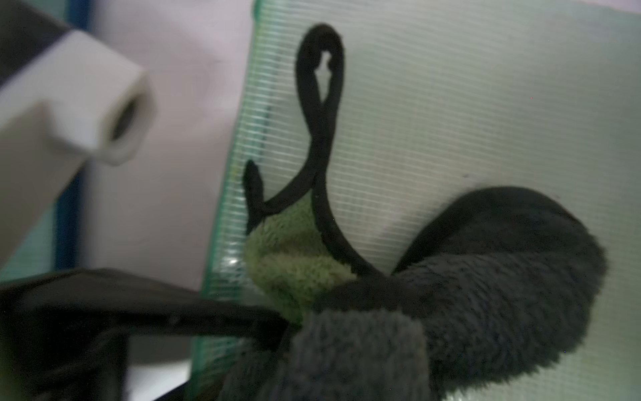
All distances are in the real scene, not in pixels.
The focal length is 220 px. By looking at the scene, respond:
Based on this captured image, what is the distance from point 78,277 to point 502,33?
0.185 metres

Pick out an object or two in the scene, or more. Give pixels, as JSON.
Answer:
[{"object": "plush cloth", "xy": [468, 294]}]

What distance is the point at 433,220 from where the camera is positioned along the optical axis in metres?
0.096

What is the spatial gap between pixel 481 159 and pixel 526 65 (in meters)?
0.043

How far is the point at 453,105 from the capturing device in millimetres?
97

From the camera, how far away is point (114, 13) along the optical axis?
11.0 cm

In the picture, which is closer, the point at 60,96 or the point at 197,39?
the point at 60,96

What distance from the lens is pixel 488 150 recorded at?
9.7 centimetres

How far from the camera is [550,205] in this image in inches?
3.63

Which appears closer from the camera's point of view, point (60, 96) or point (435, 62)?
point (60, 96)

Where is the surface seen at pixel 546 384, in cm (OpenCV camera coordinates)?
(9.2, 6.9, 9.0)

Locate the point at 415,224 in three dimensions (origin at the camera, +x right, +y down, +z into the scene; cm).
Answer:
(4.1, 1.0, 9.6)

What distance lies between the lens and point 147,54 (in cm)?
10.8

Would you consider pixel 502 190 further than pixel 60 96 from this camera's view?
Yes

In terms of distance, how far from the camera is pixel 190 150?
4.14 inches

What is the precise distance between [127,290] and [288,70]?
99 mm

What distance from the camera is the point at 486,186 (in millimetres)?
96
